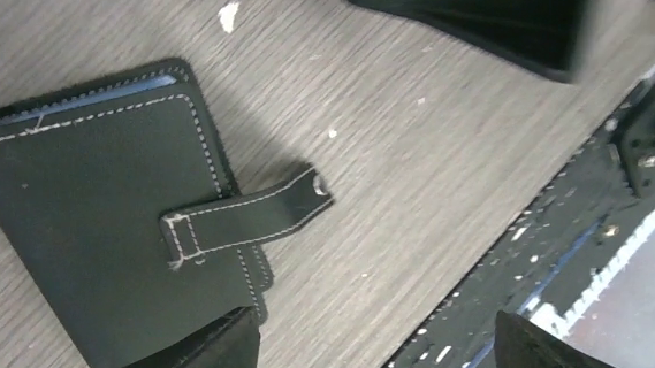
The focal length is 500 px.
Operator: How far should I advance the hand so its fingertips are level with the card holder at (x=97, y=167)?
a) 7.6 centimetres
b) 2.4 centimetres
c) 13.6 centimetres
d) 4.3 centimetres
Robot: d
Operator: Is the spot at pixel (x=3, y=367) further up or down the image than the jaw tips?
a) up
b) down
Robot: b
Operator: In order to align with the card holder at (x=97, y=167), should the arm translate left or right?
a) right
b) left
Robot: b
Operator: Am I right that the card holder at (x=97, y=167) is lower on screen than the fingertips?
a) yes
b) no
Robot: b
